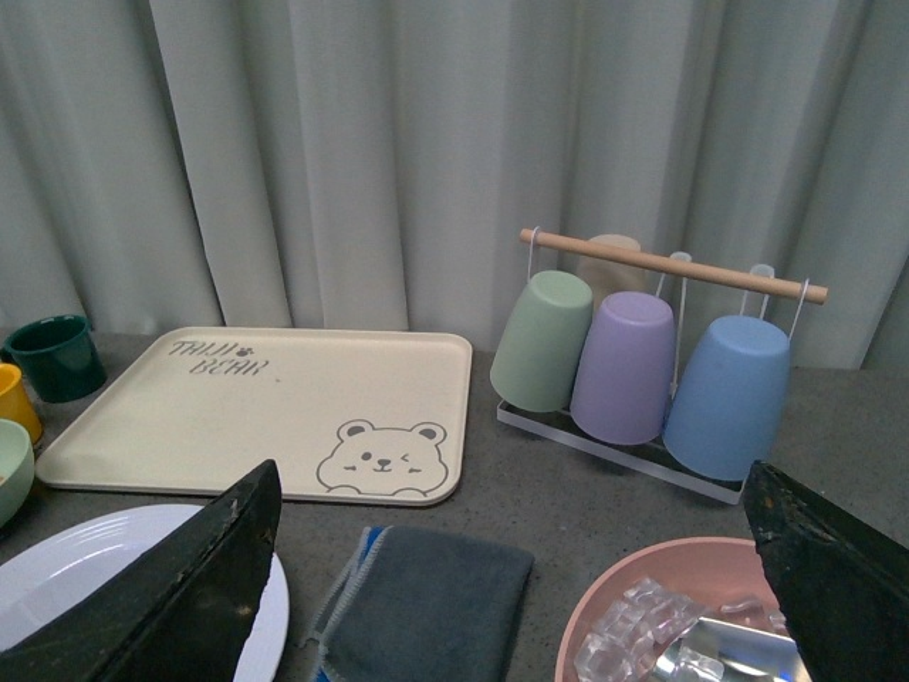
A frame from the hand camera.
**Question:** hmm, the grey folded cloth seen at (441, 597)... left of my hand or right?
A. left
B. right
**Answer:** A. left

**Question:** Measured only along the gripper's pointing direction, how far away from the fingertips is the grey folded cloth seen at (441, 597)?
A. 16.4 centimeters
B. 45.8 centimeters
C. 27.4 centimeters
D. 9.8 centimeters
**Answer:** A. 16.4 centimeters

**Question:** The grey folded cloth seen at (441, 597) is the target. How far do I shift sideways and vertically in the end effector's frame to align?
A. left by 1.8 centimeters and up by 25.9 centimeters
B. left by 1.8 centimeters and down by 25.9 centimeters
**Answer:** B. left by 1.8 centimeters and down by 25.9 centimeters

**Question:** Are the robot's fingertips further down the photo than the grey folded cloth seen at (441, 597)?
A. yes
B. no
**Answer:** B. no

